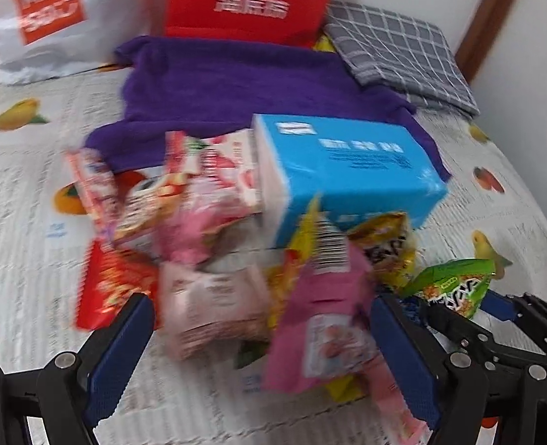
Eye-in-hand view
**Estimate, in the real 3D scene, the distance from pixel (225, 326) to pixel (480, 306).**
20.6cm

**How far is pixel (345, 200) to pixel (60, 146)?**
25.6cm

**Checking: how far is pixel (347, 130) from pixel (324, 428)?**
21.7cm

**depth of pixel (324, 428)**
15.1cm

**From the camera, how far is pixel (172, 197)?**
16.2cm

**Tell me how far into the scene pixel (347, 130) sits, measured from the camera.**
23.5cm

